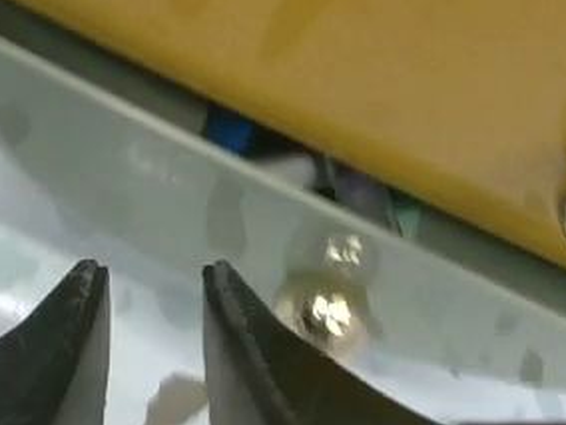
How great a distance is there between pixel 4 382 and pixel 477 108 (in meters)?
0.086

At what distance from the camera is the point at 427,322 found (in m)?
0.192

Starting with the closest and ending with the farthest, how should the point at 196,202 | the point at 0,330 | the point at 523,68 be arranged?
the point at 523,68
the point at 196,202
the point at 0,330

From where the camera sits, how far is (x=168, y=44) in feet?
0.422

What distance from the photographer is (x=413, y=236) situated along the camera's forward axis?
0.165 meters

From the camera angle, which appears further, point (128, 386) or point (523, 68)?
point (128, 386)

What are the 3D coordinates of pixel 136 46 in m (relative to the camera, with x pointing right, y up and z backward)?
(-0.025, 0.028, -0.130)

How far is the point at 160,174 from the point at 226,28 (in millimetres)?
39

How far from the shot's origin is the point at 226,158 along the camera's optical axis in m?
0.144

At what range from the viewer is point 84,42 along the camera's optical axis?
0.432 ft

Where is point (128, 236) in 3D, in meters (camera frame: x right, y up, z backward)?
(-0.037, -0.006, -0.183)

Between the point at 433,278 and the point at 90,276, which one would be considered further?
the point at 433,278

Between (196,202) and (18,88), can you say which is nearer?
(18,88)

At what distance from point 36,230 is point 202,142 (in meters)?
0.095

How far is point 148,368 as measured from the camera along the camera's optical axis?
227mm

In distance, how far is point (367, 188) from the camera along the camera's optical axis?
0.158 meters

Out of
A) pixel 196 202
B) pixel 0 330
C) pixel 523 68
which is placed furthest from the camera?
pixel 0 330

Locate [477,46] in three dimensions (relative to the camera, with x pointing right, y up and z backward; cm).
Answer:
(2.8, 2.5, -12.1)

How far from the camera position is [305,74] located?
0.430ft

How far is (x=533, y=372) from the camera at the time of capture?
0.208 m

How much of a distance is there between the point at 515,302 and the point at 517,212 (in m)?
0.027

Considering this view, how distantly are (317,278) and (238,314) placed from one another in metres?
0.068
